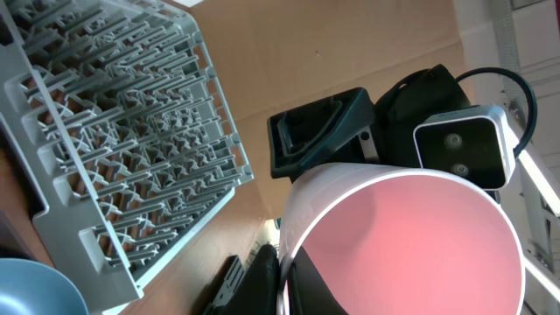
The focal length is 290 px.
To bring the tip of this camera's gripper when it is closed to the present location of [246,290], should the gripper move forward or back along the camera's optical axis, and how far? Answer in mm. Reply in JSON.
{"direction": "back", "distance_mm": 32}

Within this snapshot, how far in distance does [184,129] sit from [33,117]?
359mm

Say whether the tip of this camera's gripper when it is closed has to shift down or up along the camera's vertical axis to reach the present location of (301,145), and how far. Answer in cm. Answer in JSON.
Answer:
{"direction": "up", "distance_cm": 4.1}

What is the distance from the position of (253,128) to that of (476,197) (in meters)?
0.921

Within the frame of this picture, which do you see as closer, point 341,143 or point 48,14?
point 341,143

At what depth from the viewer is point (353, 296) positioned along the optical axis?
131 millimetres

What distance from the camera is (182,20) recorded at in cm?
70.6

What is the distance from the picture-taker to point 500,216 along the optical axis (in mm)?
89

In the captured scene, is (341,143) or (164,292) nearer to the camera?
(341,143)

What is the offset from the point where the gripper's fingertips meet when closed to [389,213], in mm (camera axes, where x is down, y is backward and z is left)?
(-8, -35, -50)

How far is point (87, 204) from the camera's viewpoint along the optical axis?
33.7 centimetres

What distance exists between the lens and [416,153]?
182 mm

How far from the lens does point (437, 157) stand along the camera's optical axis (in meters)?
0.167

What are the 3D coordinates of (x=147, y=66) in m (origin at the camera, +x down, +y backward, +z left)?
(-0.202, -0.626, 0.299)

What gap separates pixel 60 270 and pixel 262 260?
0.416 metres

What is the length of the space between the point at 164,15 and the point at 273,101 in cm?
40.8

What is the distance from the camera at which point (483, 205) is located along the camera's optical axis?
9.1 cm

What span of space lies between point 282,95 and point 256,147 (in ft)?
0.668

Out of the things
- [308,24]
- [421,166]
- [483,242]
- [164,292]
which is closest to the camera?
[483,242]

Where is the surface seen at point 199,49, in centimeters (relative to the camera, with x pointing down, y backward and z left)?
(-29.1, -76.1, 22.1)

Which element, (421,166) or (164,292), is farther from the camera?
(164,292)

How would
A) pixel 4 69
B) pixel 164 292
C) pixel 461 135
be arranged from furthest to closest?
pixel 164 292 → pixel 4 69 → pixel 461 135

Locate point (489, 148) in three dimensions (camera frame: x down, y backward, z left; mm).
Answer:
(-5, -150, -110)

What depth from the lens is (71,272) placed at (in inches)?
14.25

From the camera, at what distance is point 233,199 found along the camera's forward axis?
34.26 inches

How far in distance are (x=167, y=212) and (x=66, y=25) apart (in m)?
0.363

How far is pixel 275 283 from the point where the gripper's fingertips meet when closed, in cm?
2.2
